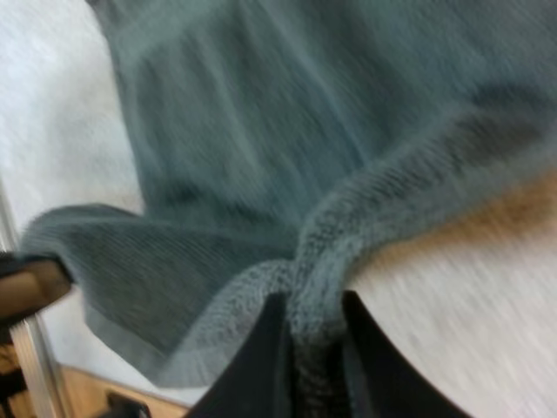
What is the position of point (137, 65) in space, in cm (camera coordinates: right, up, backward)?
(-9.0, 9.2, -32.4)

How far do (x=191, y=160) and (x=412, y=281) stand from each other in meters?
0.152

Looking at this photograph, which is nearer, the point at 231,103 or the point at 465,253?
the point at 465,253

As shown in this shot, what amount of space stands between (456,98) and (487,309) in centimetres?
7.7

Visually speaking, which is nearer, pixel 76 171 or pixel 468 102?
pixel 468 102

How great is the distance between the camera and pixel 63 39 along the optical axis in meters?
0.381

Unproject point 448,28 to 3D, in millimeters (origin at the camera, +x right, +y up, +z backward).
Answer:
(56, 64, -181)

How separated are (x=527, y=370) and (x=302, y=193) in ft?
0.385

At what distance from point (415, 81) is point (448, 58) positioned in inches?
0.57

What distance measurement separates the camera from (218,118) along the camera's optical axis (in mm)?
281

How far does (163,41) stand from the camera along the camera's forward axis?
301 mm

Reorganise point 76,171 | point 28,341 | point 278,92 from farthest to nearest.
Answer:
point 28,341
point 76,171
point 278,92

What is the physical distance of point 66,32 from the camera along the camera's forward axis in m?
0.374

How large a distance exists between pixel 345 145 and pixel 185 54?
119 mm

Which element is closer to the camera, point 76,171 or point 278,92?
point 278,92

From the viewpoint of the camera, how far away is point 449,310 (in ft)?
0.678

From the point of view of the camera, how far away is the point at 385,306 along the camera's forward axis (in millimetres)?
228

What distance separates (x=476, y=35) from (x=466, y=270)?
0.271ft

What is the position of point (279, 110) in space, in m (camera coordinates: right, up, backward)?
(-0.002, 0.050, -0.249)

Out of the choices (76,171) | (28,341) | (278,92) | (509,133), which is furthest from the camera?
(28,341)

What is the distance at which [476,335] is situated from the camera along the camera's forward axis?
0.201 m

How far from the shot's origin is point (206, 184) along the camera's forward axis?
304 mm

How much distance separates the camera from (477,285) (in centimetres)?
19.6
